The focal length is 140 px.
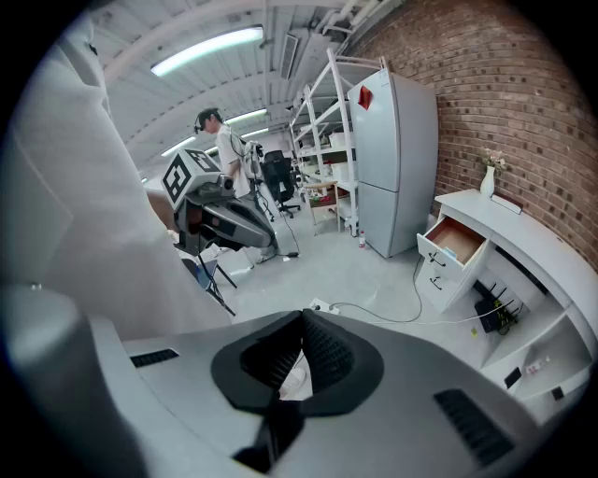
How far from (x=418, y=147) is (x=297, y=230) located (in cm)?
186.1

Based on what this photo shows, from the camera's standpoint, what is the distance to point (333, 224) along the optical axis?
221.3 cm

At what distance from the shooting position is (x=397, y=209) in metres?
1.07

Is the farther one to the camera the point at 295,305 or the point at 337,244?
the point at 337,244

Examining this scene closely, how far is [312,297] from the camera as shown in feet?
4.04

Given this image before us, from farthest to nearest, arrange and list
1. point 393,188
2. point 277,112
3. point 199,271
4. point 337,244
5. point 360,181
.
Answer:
point 277,112
point 337,244
point 360,181
point 199,271
point 393,188

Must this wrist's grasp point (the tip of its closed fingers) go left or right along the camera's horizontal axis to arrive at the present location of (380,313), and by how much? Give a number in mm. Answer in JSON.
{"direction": "right", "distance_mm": 647}

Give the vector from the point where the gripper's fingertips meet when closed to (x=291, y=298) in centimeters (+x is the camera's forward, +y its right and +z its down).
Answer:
(115.8, -7.9, 51.3)

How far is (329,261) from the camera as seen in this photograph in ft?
5.13

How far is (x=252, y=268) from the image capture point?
1.72 meters

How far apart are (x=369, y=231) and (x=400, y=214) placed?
1.488ft

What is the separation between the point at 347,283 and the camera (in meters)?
1.28

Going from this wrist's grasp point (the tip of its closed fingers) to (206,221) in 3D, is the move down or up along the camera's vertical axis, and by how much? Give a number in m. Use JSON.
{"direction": "up", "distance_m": 0.077}

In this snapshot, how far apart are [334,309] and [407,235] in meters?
1.07

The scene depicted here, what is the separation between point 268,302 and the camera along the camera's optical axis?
49.71 inches

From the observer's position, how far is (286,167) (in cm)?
235.6

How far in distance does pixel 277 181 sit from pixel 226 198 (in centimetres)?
239.7

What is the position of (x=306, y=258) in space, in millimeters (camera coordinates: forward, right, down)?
(1691, 80, 244)

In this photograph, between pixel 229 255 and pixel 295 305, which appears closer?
pixel 295 305

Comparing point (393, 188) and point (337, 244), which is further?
point (337, 244)

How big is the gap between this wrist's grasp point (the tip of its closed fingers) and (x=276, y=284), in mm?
1427

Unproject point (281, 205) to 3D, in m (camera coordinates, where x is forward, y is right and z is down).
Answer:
(2.874, -0.384, -0.666)

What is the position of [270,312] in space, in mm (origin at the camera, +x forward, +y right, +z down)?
(1178, -268, 672)

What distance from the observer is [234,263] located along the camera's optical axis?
6.120 feet

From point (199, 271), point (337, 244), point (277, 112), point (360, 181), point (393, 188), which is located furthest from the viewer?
point (277, 112)

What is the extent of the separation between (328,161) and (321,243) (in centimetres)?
169.5

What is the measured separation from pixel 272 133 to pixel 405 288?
6809 mm
